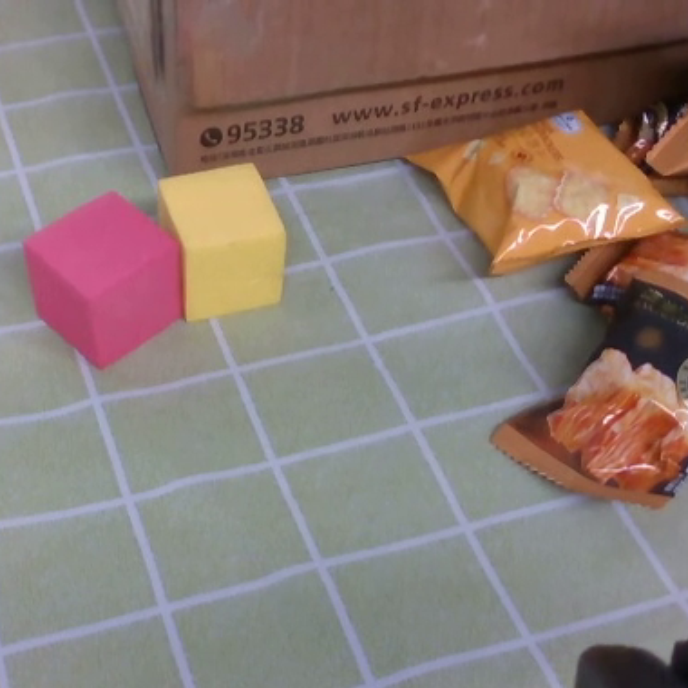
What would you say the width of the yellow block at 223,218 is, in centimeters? The yellow block at 223,218: about 3.5 centimeters.
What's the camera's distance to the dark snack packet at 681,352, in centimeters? Roughly 35.4 centimeters from the viewpoint.
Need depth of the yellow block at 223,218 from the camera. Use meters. The camera is 0.373 meters from the yellow block at 223,218.
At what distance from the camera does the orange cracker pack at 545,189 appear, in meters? About 0.402 meters from the camera.
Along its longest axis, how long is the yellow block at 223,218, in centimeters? Probably 5.0 centimeters.
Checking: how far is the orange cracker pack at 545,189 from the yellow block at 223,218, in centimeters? Close to 12.2 centimeters.
